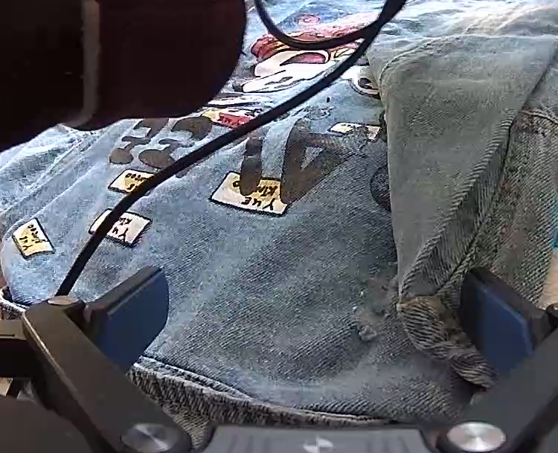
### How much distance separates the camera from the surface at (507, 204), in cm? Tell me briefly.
The surface at (507, 204) is at a depth of 15.8 centimeters.

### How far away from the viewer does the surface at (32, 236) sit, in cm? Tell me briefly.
The surface at (32, 236) sits 23.7 centimeters from the camera.

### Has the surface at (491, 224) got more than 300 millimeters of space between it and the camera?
No

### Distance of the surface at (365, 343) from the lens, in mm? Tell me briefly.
In this image, the depth of the surface at (365, 343) is roughly 152 millimeters.

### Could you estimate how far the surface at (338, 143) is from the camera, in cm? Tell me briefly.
The surface at (338, 143) has a depth from the camera of 21.9 centimeters.

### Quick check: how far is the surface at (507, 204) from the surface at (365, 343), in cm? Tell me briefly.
The distance of the surface at (507, 204) from the surface at (365, 343) is about 5.9 centimeters.

